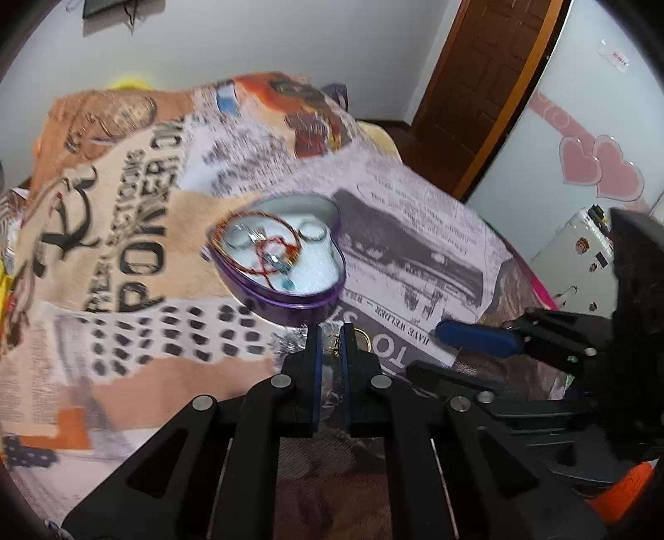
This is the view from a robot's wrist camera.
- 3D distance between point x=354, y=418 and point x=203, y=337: 115 mm
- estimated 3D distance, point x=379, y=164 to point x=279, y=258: 224 mm
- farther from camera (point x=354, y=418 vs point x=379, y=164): Point x=379, y=164
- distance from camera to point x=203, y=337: 141 mm
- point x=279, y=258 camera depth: 168 mm
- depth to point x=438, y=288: 193 mm
